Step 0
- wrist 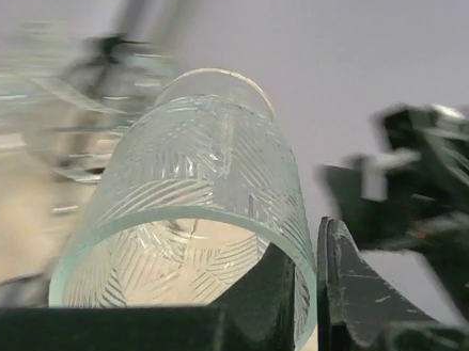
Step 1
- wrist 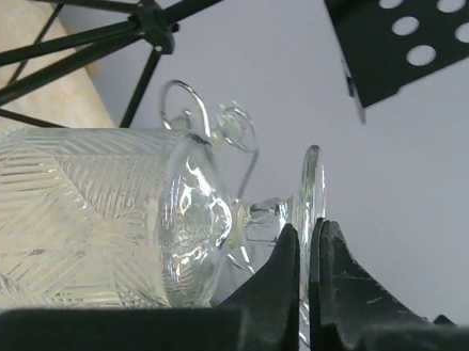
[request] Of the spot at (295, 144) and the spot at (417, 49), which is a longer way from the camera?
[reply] The spot at (295, 144)
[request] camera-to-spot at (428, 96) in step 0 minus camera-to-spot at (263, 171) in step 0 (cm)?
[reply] Approximately 63.2 cm
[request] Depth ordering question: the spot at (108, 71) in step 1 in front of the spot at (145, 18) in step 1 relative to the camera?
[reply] No
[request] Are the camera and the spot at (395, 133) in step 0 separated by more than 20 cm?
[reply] Yes
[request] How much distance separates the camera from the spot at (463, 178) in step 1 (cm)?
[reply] Approximately 82.1 cm
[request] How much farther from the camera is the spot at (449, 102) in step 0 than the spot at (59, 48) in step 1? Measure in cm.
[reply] 25.4 cm
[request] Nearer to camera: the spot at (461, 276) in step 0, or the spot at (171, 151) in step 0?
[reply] The spot at (171, 151) in step 0
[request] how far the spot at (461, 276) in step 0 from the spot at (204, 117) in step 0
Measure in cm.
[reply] Approximately 30.6 cm
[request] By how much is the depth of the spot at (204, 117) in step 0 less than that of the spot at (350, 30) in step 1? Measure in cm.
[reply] 27.9 cm
